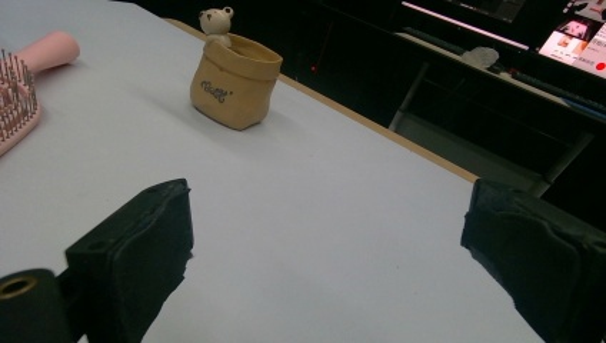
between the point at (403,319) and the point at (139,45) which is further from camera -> I think the point at (139,45).
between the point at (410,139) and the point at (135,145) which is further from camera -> I think the point at (410,139).
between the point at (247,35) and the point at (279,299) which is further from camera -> I think the point at (247,35).
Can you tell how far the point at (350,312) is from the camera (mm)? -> 188 mm or so.
